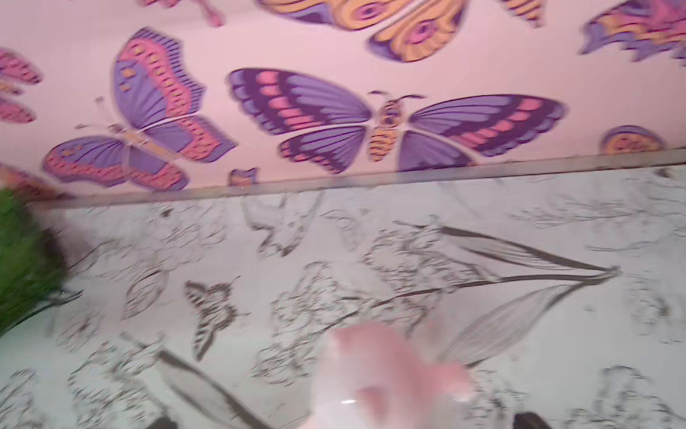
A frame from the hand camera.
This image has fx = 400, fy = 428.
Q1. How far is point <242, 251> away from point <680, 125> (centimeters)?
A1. The distance is about 53.1 centimeters.

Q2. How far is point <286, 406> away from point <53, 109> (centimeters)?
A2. The distance is about 44.0 centimeters.

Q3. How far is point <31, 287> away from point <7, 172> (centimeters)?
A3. The distance is about 22.5 centimeters.

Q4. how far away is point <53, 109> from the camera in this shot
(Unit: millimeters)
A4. Estimated at 500 millimeters.

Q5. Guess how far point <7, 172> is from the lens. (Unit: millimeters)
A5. That's 595 millimeters.

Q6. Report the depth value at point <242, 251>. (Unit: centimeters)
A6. Roughly 49.1 centimeters.

